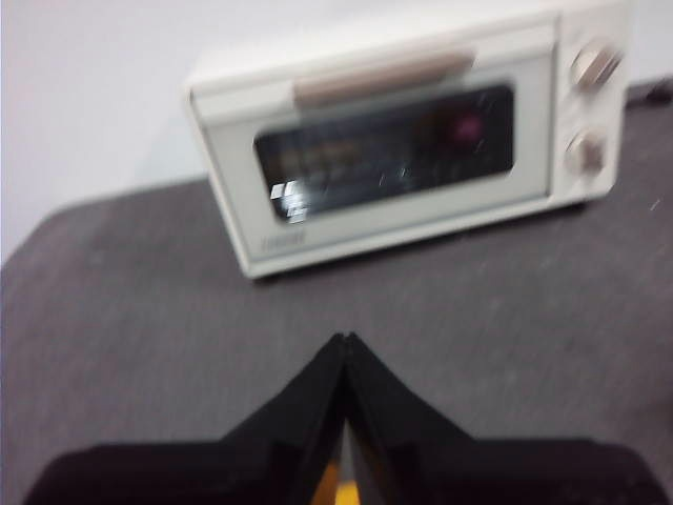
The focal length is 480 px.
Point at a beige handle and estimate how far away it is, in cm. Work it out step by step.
Location: (334, 86)
Edge pixels: (294, 94), (472, 64)
Span in pixels = sqrt((472 - 294)^2 + (94 - 64)^2) = 181 px
True span ≈ 13.7 cm
Depth = focal length * true span / span in pixels = 480 * 13.7 / 181 = 36.3 cm
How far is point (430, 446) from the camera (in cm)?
5.7
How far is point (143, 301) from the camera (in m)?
0.501
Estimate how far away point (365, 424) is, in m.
0.090
